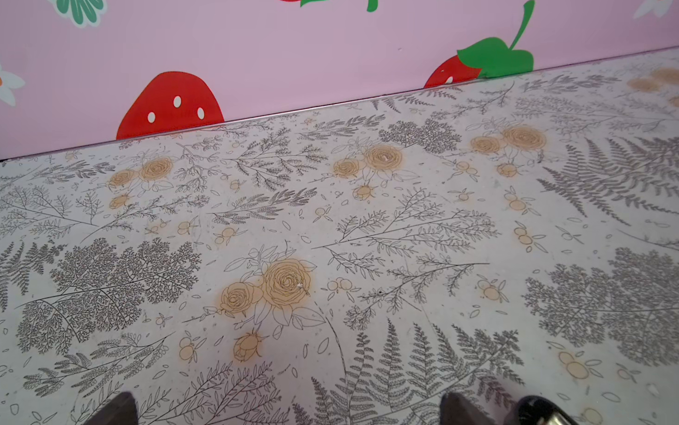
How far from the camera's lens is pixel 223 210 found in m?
0.300

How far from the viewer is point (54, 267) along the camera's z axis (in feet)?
0.832

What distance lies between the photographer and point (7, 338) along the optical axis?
0.687 ft

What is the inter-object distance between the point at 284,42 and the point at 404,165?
20.9cm

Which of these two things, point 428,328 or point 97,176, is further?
point 97,176

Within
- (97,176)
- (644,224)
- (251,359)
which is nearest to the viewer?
(251,359)

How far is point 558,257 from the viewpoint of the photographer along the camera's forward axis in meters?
0.270

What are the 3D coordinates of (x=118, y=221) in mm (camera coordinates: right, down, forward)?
(-230, 9, 290)

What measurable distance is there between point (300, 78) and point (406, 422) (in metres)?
0.380

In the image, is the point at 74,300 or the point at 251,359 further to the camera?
the point at 74,300

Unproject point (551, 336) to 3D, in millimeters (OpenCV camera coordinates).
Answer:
(138, 78, 228)

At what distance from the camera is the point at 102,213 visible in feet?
0.978

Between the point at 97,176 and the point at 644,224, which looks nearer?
the point at 644,224

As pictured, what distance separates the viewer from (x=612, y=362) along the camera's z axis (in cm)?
21.9

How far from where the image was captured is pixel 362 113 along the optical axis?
40.7 centimetres

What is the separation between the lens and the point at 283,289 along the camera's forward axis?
245 millimetres

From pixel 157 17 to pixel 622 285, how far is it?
49.1cm

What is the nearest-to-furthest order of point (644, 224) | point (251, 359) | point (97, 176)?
point (251, 359), point (644, 224), point (97, 176)

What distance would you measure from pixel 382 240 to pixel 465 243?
2.64 inches

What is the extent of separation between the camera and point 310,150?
36.1cm

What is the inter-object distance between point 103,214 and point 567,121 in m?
0.509

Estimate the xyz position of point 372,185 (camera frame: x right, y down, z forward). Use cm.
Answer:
(3.0, -2.4, 32.2)

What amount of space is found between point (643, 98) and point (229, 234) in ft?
1.551
